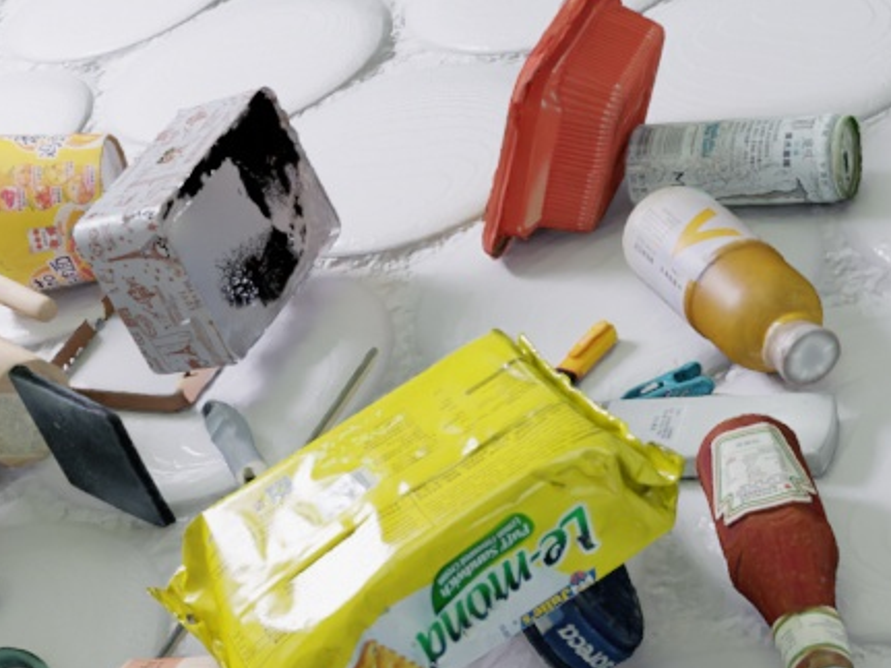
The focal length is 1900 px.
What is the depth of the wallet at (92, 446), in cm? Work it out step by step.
Opposite edges: (10, 369), (173, 522)
True size ≈ 14.4 cm
Apparent size = √((173 - 10)² + (522 - 369)²) = 224 px
Distance from the camera = focal length × true size / apparent size = 1900 × 14.4 / 224 = 122.1 cm
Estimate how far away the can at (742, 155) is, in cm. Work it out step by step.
Opposite edges: (624, 165), (861, 158)
True size ≈ 15.8 cm
Apparent size = √((861 - 624)² + (165 - 158)²) = 237 px
Distance from the camera = focal length × true size / apparent size = 1900 × 15.8 / 237 = 126.7 cm
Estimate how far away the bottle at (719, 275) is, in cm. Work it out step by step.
Opposite edges: (634, 205), (832, 370)
True size ≈ 15.6 cm
Apparent size = √((832 - 634)² + (370 - 205)²) = 258 px
Distance from the camera = focal length × true size / apparent size = 1900 × 15.6 / 258 = 114.9 cm
